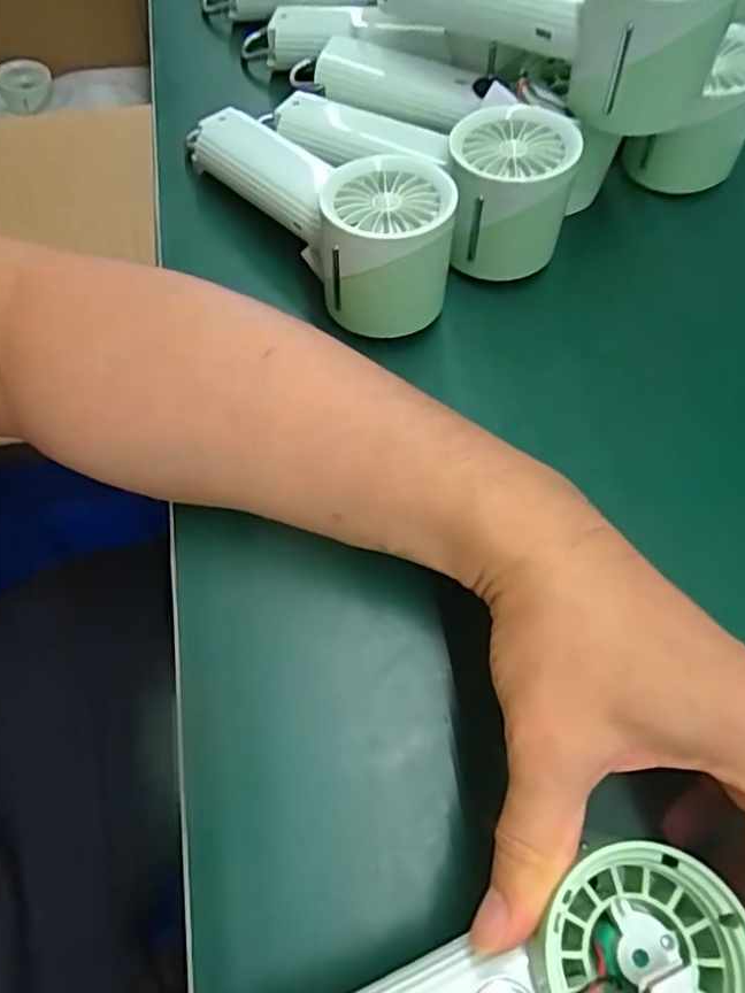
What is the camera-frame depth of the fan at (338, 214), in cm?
33.3
